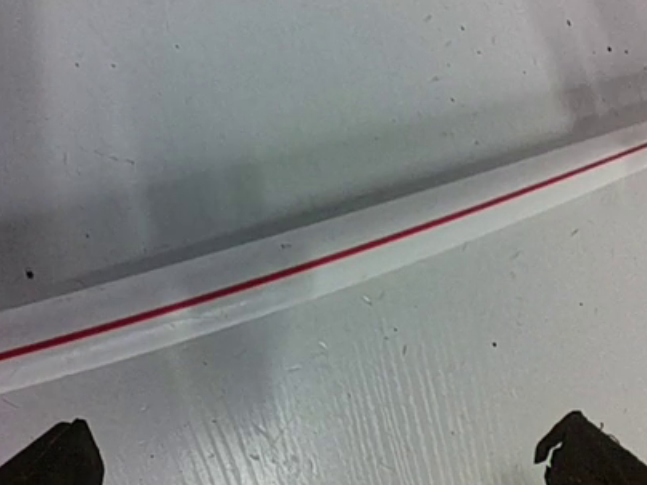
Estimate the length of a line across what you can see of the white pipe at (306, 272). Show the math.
Actual span ≈ 2.6 cm
Edge pixels: (294, 231), (314, 297)
Span in the image = sqrt((314 - 294)^2 + (297 - 231)^2) = 69 px
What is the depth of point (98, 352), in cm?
17.2
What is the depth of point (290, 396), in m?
0.193
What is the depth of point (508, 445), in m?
0.224
